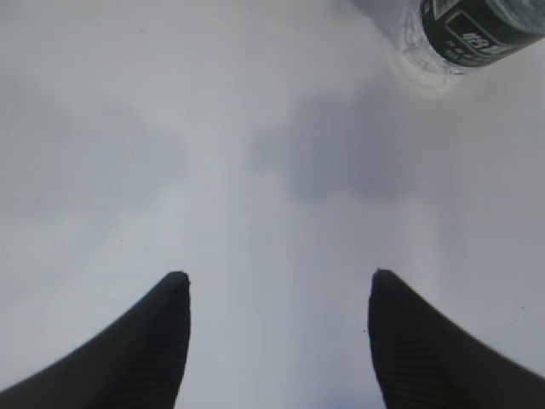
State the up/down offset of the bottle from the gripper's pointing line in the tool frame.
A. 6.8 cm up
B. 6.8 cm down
A.
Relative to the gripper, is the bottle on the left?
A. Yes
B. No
B.
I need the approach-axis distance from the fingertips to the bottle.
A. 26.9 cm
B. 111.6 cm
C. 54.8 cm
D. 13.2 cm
D.
